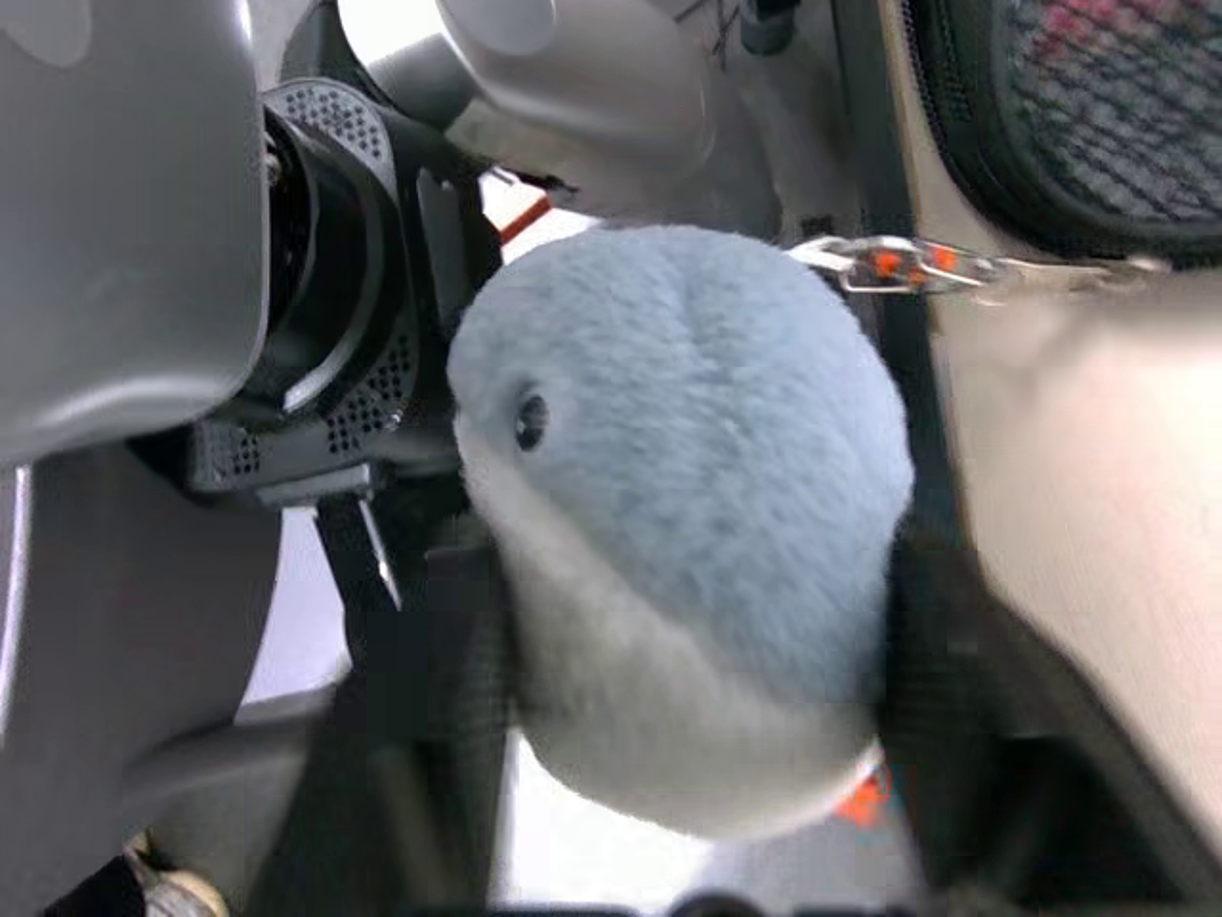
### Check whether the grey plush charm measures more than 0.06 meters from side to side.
no

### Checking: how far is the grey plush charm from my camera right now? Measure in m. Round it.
0.07

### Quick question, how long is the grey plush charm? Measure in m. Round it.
0.07

